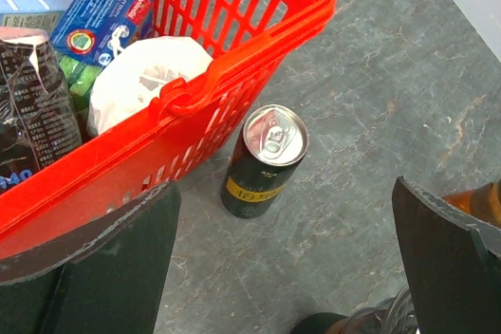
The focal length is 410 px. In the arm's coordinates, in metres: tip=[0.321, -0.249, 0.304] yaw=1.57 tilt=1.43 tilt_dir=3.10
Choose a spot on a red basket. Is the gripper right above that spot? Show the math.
Red basket: at (252, 20)
Spot straight below the gripper: (202, 311)
Error right in the picture ≈ 0.003 m
Error up in the picture ≈ 0.212 m
Picture right, in the arm's axes = (cos(yaw), sin(yaw)) = (cos(1.57), sin(1.57)) = (0.001, 1.000)
Picture up, in the arm's axes = (-sin(yaw), cos(yaw)) = (-1.000, 0.001)
Move = error right × picture right + error up × picture up = 0.003 × (0.001, 1.000) + 0.212 × (-1.000, 0.001) = (-0.212, 0.003) m
Goal = tip + move = (0.321, -0.249) + (-0.212, 0.003) = (0.109, -0.246) m
Distance to move = √((-0.212)² + 0.003²) = 0.212 m
Lined up (within 0.02 m)? 0.212 ≥ 0.02, so no
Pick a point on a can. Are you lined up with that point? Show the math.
Can: at (271, 140)
Spot straight below the gripper: (202, 311)
Error right in the picture ≈ 0.028 m
Error up in the picture ≈ 0.106 m
Picture right, in the arm's axes = (cos(yaw), sin(yaw)) = (cos(1.57), sin(1.57)) = (0.001, 1.000)
Picture up, in the arm's axes = (-sin(yaw), cos(yaw)) = (-1.000, 0.001)
Move = error right × picture right + error up × picture up = 0.028 × (0.001, 1.000) + 0.106 × (-1.000, 0.001) = (-0.106, 0.028) m
Goal = tip + move = (0.321, -0.249) + (-0.106, 0.028) = (0.215, -0.221) m
Distance to move = √((-0.106)² + 0.028²) = 0.110 m
Lined up (within 0.02 m)? 0.110 ≥ 0.02, so no
